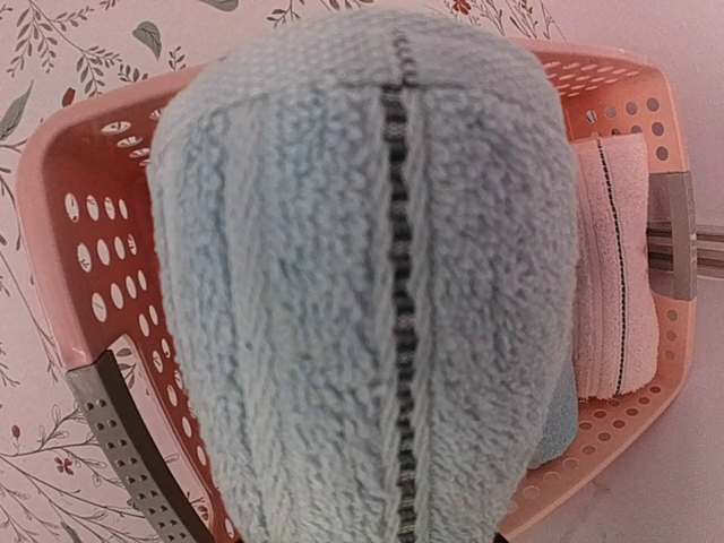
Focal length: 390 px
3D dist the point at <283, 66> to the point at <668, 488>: 26.5 cm.
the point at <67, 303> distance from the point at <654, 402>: 28.5 cm.
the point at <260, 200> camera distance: 4.6 cm.
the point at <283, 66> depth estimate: 4.5 cm.
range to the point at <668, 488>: 15.1 cm.
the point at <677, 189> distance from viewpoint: 16.5 cm.
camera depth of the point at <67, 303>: 7.6 cm.
